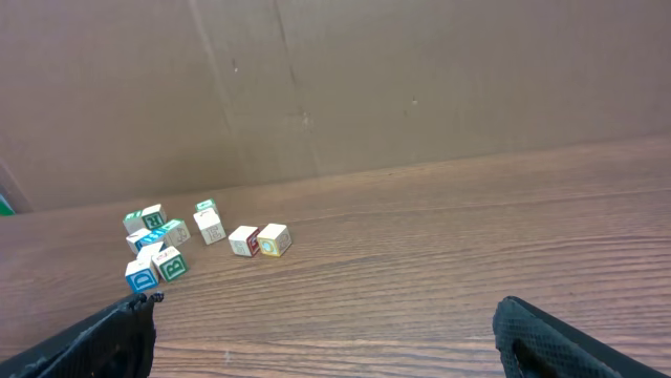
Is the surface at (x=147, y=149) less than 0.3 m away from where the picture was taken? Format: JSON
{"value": false}

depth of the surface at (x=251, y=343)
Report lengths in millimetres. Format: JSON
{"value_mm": 325}

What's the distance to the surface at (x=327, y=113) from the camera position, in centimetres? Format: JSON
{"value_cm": 59.8}

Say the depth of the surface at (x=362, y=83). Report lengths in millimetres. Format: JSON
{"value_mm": 565}

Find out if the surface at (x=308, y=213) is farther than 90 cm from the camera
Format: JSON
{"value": false}

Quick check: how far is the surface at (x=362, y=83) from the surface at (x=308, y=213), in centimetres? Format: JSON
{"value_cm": 23.3}

